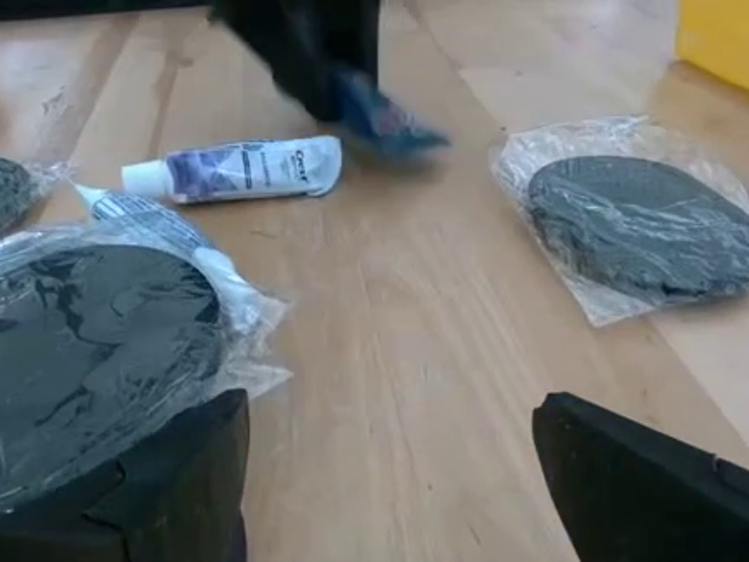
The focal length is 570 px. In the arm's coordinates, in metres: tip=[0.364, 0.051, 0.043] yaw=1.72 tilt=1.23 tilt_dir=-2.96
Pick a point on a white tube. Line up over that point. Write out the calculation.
White tube: pixel (250, 170)
Where the gripper would land: (393, 540)
Error right in the picture ≈ -0.051 m
Error up in the picture ≈ 0.162 m
Picture right, in the arm's axes = (cos(yaw), sin(yaw)) = (cos(1.72), sin(1.72)) = (-0.149, 0.989)
Picture up, in the arm's axes = (-sin(yaw), cos(yaw)) = (-0.989, -0.149)
Move = error right × picture right + error up × picture up = -0.051 × (-0.149, 0.989) + 0.162 × (-0.989, -0.149) = (-0.153, -0.075) m
New position = tip + move = (0.364, 0.051) + (-0.153, -0.075) = (0.211, -0.024) m
Distance to move = √((-0.153)² + (-0.075)²) = 0.170 m
Lined up before moving (within 0.02 m)? 0.170 ≥ 0.02, so no
